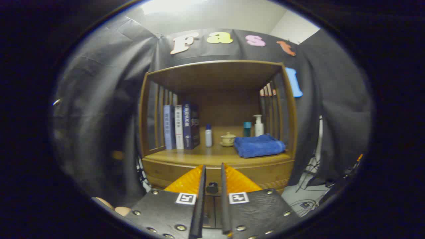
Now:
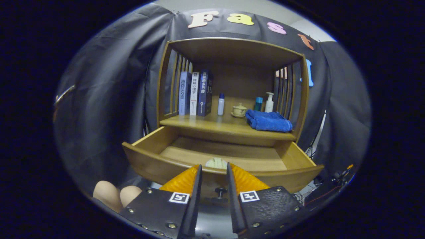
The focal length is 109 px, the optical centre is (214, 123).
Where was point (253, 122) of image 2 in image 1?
[240, 151]
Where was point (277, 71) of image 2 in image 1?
[261, 90]
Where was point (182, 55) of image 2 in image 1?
[164, 87]
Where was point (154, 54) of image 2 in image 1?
[141, 86]
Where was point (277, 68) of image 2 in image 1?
[261, 87]
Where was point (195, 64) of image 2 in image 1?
[180, 95]
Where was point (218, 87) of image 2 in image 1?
[204, 117]
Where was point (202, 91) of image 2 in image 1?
[187, 125]
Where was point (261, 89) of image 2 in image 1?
[248, 112]
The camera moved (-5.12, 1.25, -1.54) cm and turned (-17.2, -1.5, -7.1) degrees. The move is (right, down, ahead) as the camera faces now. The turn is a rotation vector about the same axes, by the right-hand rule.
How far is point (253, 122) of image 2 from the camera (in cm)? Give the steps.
Match in image 1: (240, 151)
Lens distortion: too large to triangulate
Depth by eye ≈ 39.5 cm
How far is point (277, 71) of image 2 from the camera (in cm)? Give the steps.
Match in image 1: (261, 90)
Lens distortion: too large to triangulate
Depth by eye ≈ 53.3 cm
